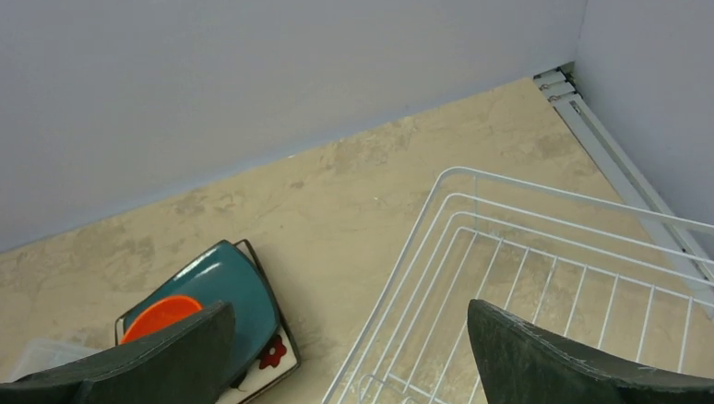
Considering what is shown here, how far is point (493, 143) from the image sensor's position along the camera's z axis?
580 mm

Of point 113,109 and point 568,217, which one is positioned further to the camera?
point 113,109

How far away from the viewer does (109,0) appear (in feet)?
1.552

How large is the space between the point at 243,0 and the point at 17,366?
22.39 inches

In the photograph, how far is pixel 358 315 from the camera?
48.4 centimetres

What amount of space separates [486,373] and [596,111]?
2.047ft

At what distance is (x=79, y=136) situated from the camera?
607mm

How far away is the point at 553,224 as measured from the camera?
0.482 m

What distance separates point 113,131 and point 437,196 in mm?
500

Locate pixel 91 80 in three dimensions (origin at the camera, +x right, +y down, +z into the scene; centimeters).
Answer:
(-36.5, -16.7, 54.4)

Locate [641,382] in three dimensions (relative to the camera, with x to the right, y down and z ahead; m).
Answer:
(0.045, 0.029, 0.062)

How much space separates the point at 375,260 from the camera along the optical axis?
0.522m

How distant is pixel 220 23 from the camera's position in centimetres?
51.4

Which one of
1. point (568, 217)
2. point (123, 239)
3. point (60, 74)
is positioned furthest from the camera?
point (123, 239)

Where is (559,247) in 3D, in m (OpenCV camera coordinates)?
(0.236, 0.053, 0.465)

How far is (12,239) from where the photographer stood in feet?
2.472

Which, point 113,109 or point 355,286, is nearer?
point 355,286

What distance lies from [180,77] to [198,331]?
538mm

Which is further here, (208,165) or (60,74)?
(208,165)

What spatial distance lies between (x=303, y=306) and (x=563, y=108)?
1.548 ft

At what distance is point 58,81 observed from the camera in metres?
0.538

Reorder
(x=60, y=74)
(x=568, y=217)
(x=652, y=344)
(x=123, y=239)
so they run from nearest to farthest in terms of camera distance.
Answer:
1. (x=652, y=344)
2. (x=568, y=217)
3. (x=60, y=74)
4. (x=123, y=239)

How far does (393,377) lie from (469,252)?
0.173 meters
